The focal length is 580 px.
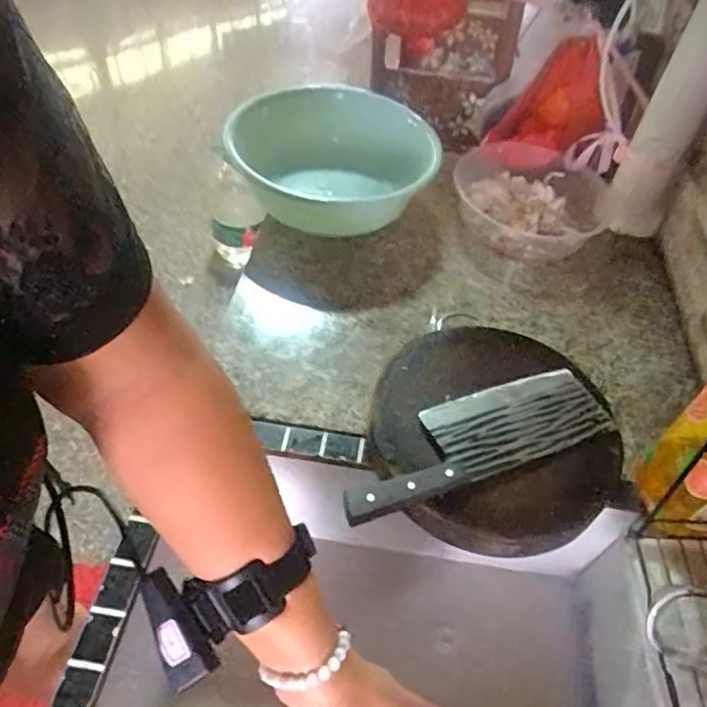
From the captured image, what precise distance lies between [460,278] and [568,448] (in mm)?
296

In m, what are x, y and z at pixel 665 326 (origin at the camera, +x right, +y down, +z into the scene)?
(0.415, -0.036, 0.766)

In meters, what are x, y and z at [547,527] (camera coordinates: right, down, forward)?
(0.175, 0.157, 0.519)

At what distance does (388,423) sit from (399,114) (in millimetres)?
497

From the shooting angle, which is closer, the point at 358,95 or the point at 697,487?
the point at 697,487

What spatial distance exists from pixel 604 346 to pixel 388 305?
28.3cm

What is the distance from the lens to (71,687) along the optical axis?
465 millimetres

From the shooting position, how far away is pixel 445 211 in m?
0.868

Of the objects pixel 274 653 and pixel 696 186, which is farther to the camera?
pixel 696 186

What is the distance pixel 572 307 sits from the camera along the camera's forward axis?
2.521ft

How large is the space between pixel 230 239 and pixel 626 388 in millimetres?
1291

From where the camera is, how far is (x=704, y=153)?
750mm

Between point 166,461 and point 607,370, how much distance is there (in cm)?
57.5

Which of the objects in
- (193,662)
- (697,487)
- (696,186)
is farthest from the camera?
(696,186)

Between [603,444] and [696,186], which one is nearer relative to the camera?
[603,444]

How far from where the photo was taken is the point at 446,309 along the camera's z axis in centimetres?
74.0

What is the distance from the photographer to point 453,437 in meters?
0.572

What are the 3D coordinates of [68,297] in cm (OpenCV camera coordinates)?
(-12.4, -2.4, 25.5)

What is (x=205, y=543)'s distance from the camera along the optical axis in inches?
13.54

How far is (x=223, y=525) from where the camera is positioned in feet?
1.120

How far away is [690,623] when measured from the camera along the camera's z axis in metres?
0.453

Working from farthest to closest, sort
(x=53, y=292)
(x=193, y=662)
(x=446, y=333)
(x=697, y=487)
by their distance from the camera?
(x=446, y=333), (x=697, y=487), (x=193, y=662), (x=53, y=292)

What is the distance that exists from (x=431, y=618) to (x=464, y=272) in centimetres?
44.7
